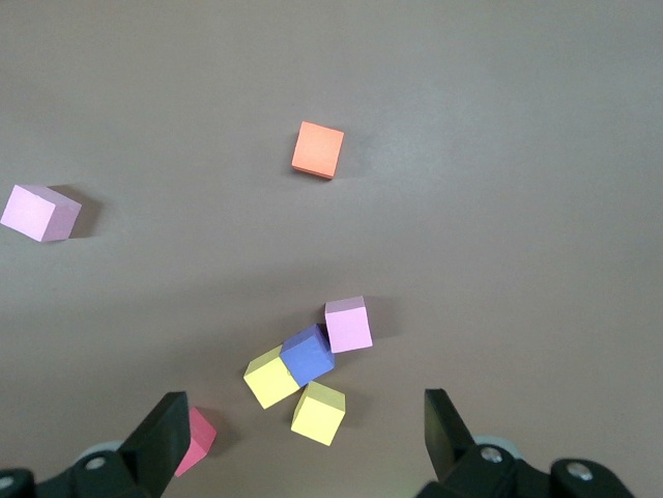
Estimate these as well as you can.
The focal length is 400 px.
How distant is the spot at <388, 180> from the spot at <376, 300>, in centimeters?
around 19 centimeters
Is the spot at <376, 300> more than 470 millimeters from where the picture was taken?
yes
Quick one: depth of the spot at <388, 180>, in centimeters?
around 61 centimeters
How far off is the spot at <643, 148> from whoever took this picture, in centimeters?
around 60 centimeters
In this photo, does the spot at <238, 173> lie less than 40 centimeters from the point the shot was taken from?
no
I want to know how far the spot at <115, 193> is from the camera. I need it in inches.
around 24 inches
